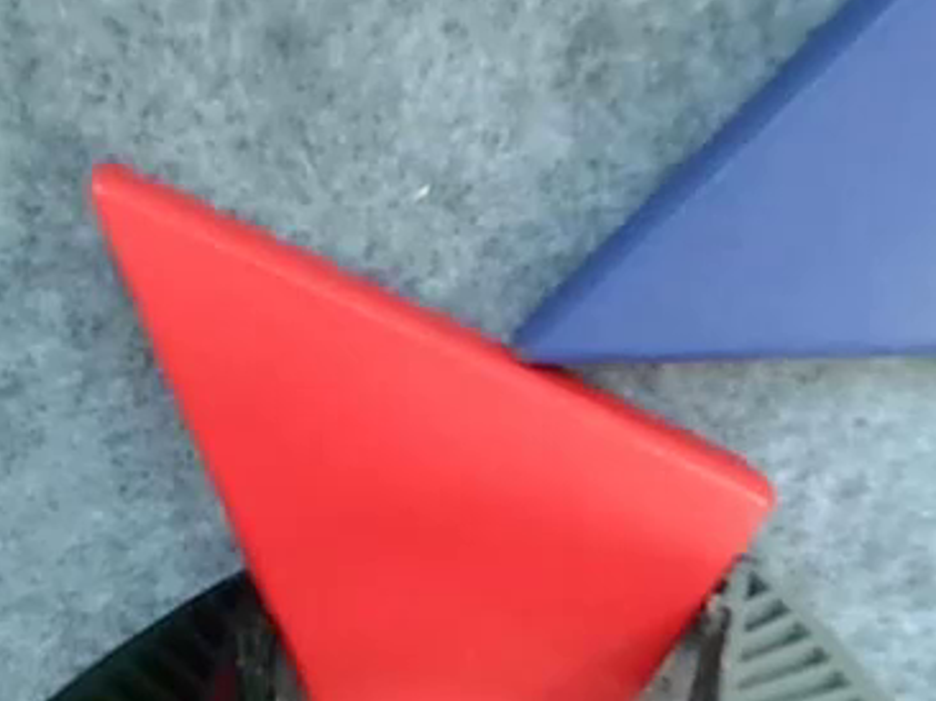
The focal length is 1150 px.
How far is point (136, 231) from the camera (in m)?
0.101
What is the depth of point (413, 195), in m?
0.106
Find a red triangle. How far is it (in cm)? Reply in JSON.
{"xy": [418, 507], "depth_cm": 10.9}
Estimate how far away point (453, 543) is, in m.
0.110
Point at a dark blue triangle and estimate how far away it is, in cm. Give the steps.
Pixel: (878, 200)
Edge pixels: (827, 22), (836, 357)
Apparent span = sqrt((836 - 827)**2 + (357 - 22)**2) = 335 px
Physical span ~ 2.8 cm
Distance from the camera = focal length * physical span / apparent span = 1150 * 2.8 / 335 = 9.6 cm
